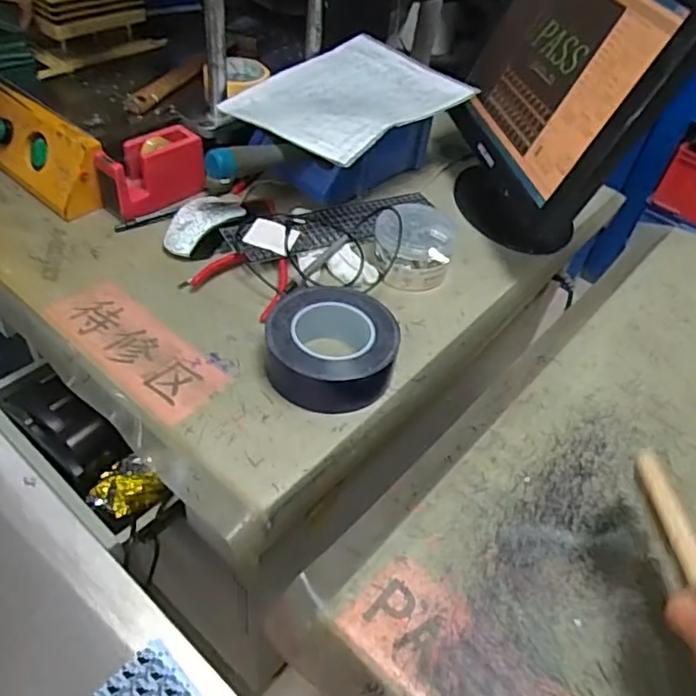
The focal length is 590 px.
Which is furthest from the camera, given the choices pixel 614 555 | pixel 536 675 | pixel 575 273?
pixel 575 273

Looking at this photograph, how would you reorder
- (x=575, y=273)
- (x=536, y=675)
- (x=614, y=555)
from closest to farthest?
(x=536, y=675) < (x=614, y=555) < (x=575, y=273)

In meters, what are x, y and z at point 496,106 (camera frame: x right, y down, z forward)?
(0.202, -0.329, 0.807)

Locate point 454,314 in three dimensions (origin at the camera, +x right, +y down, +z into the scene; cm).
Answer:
(12.5, -4.0, 70.0)

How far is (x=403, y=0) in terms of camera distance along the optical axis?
1092 millimetres

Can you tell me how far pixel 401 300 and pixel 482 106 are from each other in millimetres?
338

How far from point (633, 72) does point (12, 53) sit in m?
0.810

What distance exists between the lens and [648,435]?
60.9 centimetres

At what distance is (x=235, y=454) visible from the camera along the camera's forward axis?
0.530 meters

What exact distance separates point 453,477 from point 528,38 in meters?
0.579

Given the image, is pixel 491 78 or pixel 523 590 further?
pixel 491 78

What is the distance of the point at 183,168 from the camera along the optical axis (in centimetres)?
77.2

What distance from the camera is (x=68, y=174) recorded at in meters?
0.720

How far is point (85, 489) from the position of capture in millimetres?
659

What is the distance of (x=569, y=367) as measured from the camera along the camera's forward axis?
2.189 ft

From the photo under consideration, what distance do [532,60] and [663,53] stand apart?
20.0cm

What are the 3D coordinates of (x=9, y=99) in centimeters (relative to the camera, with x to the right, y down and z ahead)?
(-44.0, -32.3, 77.2)

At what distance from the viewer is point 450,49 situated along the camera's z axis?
200.0 cm

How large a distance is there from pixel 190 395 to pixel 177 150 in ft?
1.151

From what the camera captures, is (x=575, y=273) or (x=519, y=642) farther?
(x=575, y=273)

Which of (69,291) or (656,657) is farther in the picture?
(69,291)

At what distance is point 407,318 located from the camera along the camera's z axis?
2.245 feet

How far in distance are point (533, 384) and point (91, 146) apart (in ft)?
1.922
